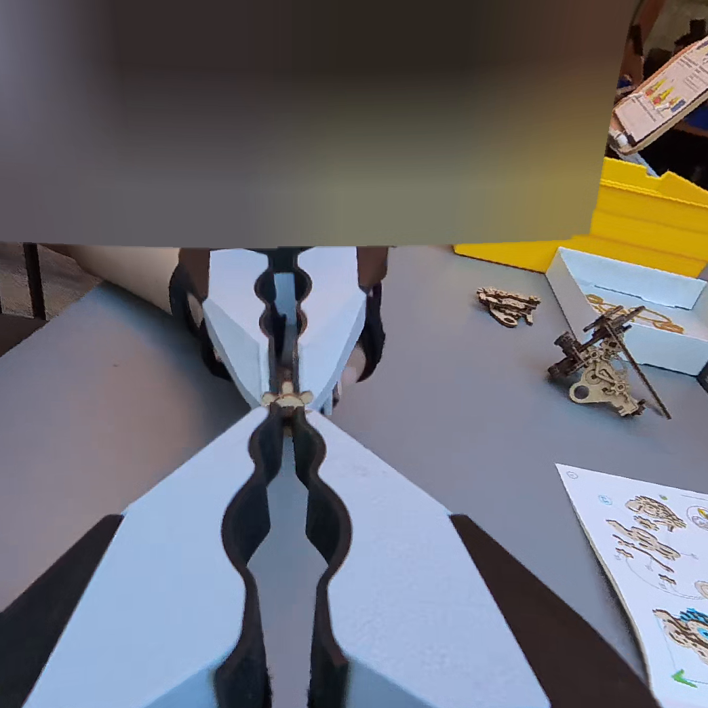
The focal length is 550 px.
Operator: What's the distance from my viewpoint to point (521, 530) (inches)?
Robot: 11.5 in or so.
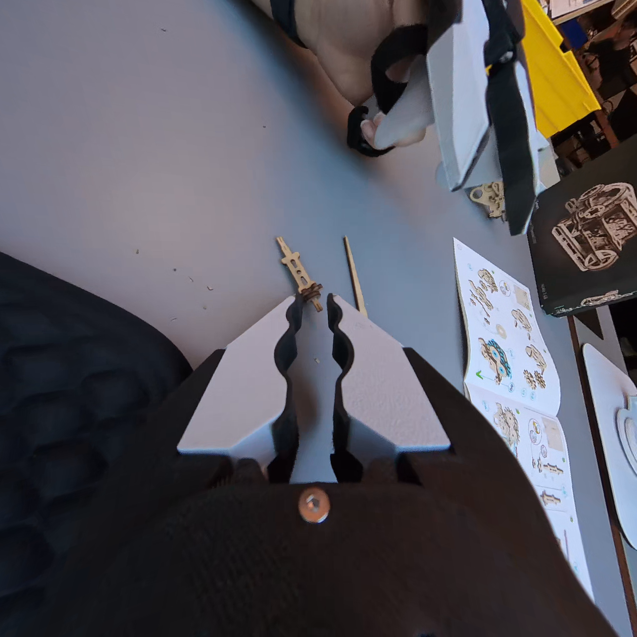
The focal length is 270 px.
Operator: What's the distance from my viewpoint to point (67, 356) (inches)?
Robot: 3.5 in or so.
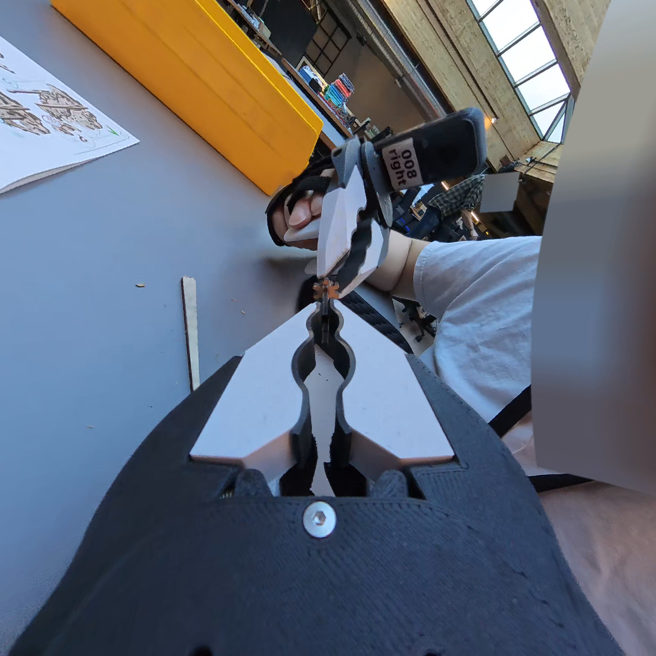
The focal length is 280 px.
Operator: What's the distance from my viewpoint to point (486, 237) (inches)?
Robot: 175.3 in or so.
